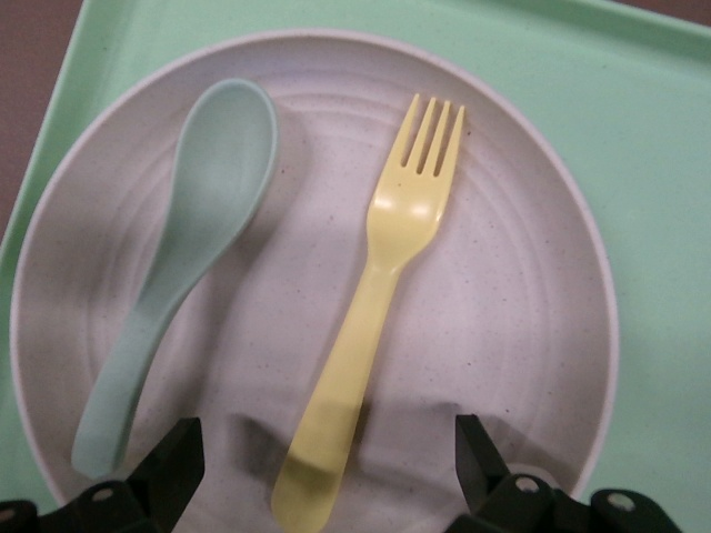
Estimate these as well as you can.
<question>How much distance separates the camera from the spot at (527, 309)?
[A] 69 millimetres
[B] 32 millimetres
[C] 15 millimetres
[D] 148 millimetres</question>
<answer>[D]</answer>
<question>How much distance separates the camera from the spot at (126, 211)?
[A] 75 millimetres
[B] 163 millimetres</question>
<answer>[B]</answer>
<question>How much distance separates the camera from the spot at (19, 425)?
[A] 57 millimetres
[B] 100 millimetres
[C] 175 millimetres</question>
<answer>[C]</answer>
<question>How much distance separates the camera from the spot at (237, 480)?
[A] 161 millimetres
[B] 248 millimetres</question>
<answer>[A]</answer>
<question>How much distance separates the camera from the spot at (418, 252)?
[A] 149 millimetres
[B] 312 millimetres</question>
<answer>[A]</answer>
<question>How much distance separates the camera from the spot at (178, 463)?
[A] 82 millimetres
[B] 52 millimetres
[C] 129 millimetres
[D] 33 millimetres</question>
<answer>[C]</answer>
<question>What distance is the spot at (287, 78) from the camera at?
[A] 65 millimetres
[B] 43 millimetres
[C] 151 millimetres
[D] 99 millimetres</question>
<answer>[C]</answer>
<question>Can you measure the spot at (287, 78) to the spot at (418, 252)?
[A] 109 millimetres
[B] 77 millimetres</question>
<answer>[B]</answer>
